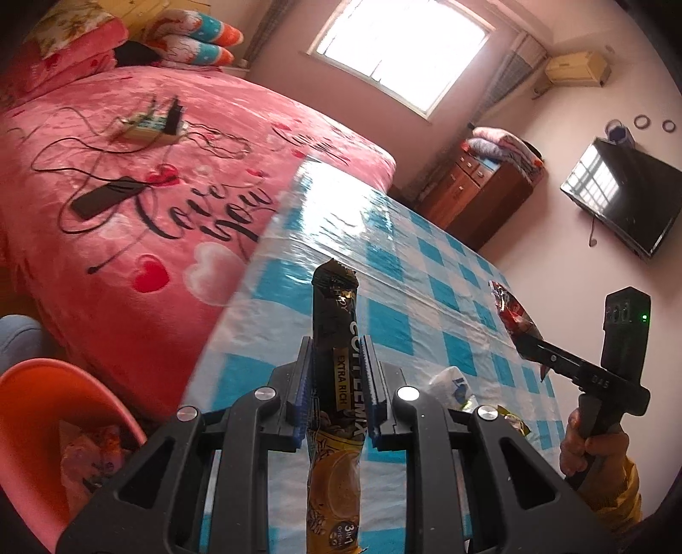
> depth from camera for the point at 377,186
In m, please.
0.870 metres.
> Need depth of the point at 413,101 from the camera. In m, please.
2.121 metres.
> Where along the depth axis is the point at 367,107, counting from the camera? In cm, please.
217.2 centimetres.
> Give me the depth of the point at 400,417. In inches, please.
2.9 inches.
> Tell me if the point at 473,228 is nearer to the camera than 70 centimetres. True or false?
False.
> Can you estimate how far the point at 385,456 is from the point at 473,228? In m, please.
1.720 metres.
